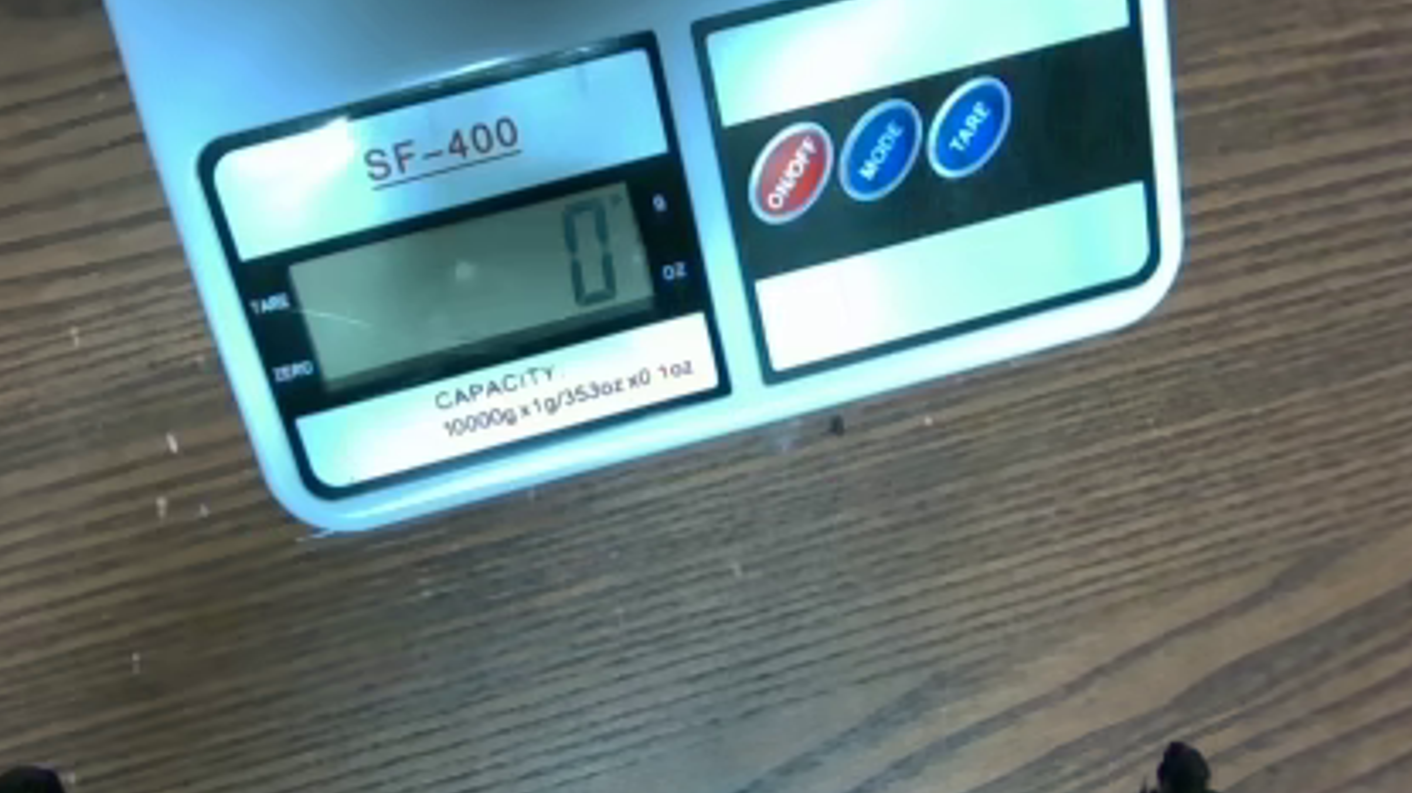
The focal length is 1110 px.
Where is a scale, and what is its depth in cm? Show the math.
Location: (661, 117)
Opposite edges: (165, 180), (1178, 180)
Span in pixels = 1178 - 165 = 1013 px
Real span ~ 15.4 cm
Distance = focal length * real span / span in pixels = 1110 * 15.4 / 1013 = 16.9 cm
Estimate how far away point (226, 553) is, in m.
0.187
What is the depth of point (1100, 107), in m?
0.170
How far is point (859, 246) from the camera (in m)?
0.172
